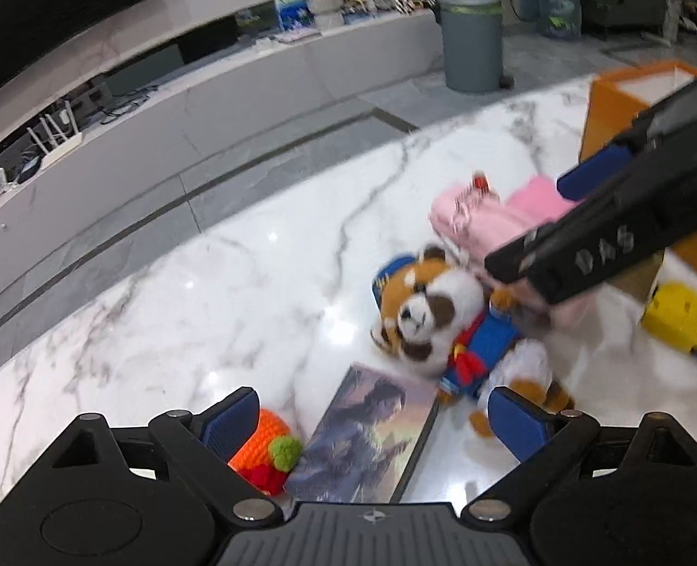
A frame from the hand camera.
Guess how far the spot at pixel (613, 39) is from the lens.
Approximately 199.8 centimeters.
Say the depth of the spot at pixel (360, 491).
18.8 centimeters, roughly.
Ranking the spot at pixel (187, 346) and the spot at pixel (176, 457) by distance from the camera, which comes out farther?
The spot at pixel (187, 346), it's more distant.
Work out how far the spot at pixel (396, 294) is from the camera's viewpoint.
The depth is 23.6 centimeters.
